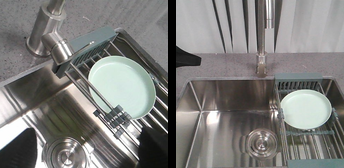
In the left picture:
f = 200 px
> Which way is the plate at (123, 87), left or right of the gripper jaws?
right
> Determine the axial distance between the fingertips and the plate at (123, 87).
411 mm
